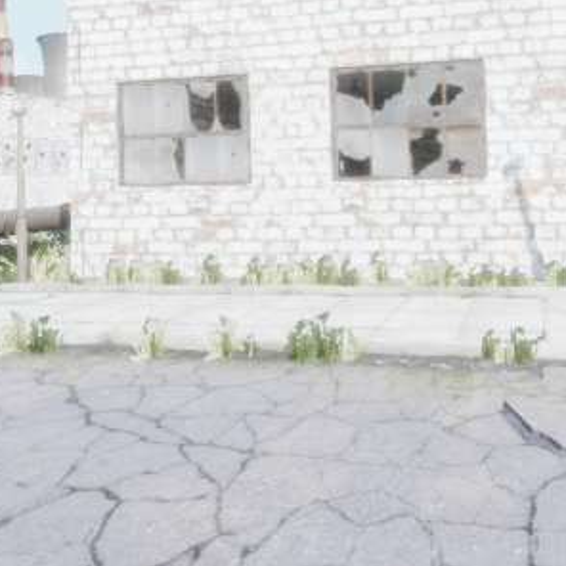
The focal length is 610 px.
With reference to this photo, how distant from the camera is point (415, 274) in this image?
32.3 ft

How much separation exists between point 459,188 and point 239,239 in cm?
436

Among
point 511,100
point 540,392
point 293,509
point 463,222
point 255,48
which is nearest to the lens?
point 293,509

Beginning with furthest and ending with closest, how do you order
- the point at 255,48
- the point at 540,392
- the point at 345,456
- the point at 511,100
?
1. the point at 255,48
2. the point at 511,100
3. the point at 540,392
4. the point at 345,456

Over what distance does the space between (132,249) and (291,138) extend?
157 inches

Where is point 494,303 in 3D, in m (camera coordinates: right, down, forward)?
(3.02, 0.29, 8.52)

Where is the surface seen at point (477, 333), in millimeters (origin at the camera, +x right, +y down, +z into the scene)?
(2257, 582, 7006)

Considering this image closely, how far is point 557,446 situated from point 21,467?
3507 millimetres

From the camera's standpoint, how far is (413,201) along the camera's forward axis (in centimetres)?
1074

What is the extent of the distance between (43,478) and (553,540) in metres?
3.13

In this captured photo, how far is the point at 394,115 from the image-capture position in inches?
775

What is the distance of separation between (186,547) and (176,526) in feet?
0.75

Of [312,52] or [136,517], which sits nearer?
[136,517]

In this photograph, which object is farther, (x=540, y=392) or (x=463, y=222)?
(x=463, y=222)

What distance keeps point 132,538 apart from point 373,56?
9.03 m

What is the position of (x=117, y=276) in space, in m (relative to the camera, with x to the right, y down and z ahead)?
(-2.85, -0.24, 12.14)

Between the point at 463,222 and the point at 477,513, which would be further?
the point at 463,222

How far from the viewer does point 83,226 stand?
13.6 meters

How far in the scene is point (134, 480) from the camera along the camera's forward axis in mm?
4357

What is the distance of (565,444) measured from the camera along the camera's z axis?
13.0 feet

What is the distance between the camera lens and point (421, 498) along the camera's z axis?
12.1 ft

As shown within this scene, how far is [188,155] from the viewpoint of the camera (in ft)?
55.1

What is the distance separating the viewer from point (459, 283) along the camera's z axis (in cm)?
947
